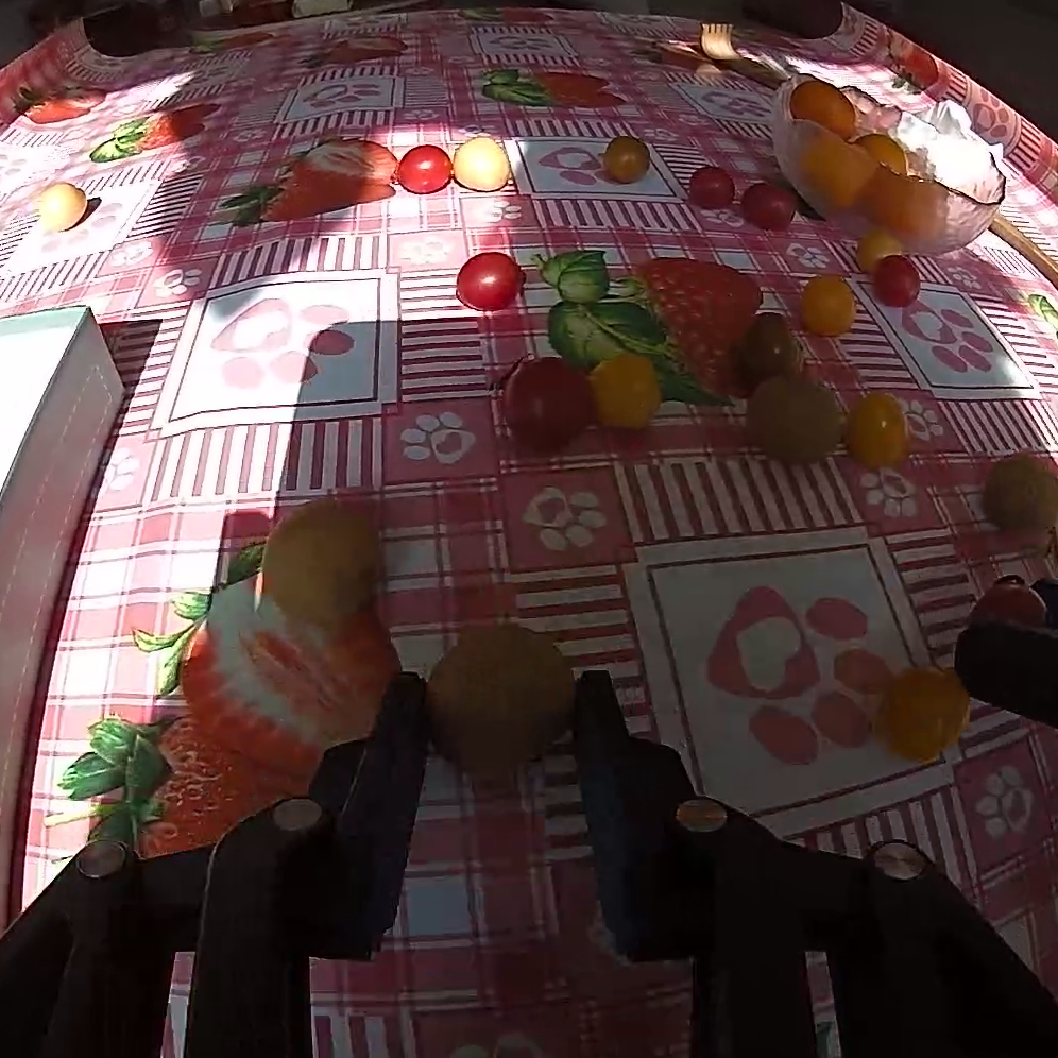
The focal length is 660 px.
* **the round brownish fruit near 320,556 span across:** 0.024 m
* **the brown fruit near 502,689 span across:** 0.024 m
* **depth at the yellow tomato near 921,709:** 0.117 m
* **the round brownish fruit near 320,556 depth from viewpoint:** 0.129 m
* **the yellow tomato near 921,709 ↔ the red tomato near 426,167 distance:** 0.252 m
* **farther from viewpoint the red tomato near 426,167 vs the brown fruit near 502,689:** the red tomato
